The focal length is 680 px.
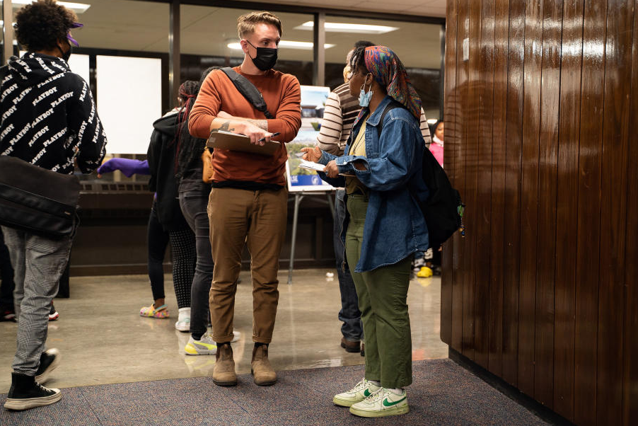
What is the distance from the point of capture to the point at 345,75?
3648 millimetres

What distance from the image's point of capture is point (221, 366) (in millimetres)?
3266

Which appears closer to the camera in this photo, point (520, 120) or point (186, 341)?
point (520, 120)

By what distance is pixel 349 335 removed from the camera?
154 inches

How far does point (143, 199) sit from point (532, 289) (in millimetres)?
4614

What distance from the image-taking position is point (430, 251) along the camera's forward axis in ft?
22.2

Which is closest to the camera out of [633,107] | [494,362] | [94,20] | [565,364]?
[633,107]

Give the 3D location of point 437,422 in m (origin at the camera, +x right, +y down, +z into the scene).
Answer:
(0.48, 0.85, 2.78)

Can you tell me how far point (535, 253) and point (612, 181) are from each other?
22.5 inches

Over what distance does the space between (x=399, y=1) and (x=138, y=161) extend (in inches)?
135

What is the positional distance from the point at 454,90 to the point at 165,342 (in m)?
2.22

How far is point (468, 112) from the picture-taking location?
11.2ft

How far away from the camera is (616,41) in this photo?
228 cm

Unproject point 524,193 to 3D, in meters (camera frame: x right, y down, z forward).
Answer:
(0.87, -0.08, 2.88)

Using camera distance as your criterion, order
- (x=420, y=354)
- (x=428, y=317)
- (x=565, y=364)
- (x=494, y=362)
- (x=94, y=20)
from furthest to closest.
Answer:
(x=94, y=20) → (x=428, y=317) → (x=420, y=354) → (x=494, y=362) → (x=565, y=364)

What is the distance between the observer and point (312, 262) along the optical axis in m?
7.26

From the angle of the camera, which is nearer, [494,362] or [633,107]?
[633,107]

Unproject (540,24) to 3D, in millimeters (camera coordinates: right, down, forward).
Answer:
(891, -757, 2735)

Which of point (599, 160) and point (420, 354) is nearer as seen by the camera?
point (599, 160)

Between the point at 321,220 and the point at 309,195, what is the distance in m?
0.34

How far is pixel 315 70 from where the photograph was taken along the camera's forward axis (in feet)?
23.9

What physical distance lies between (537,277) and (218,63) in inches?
210

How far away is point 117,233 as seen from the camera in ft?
21.9
